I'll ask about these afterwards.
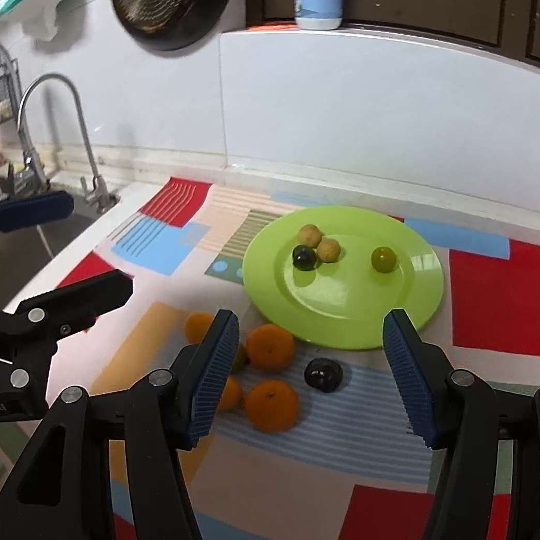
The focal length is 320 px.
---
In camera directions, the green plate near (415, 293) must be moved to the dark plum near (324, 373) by 4 in left, 2 in down and 3 in back.
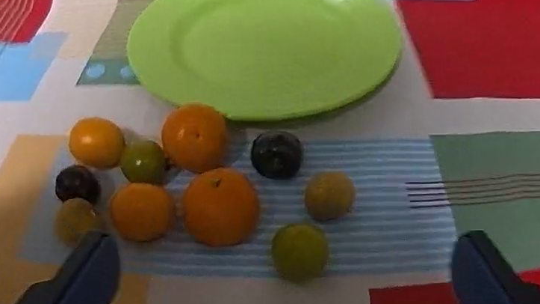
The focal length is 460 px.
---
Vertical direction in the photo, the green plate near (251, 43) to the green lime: down.
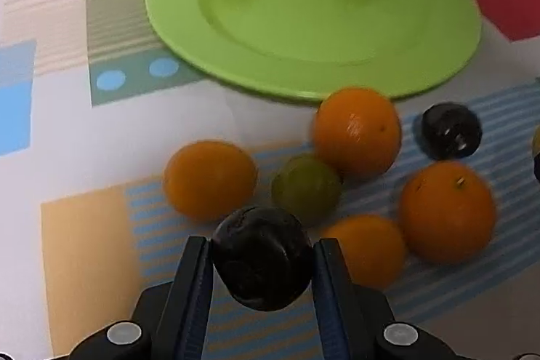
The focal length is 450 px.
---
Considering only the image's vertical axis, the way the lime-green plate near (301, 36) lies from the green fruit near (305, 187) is up.
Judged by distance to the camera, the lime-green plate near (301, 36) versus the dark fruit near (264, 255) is farther.
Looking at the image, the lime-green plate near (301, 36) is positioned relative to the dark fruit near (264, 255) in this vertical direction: up.
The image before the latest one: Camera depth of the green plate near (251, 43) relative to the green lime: farther.
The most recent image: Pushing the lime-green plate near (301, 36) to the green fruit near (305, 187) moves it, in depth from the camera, closer
